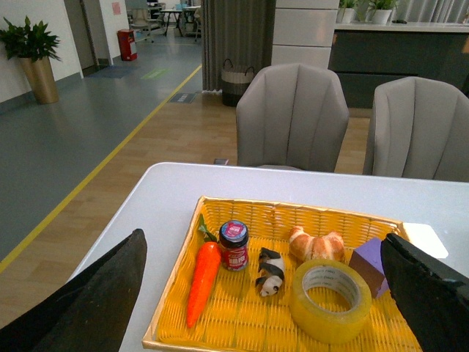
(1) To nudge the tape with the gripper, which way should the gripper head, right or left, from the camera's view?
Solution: Right.
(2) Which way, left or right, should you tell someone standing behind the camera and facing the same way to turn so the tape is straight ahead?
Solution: Right.
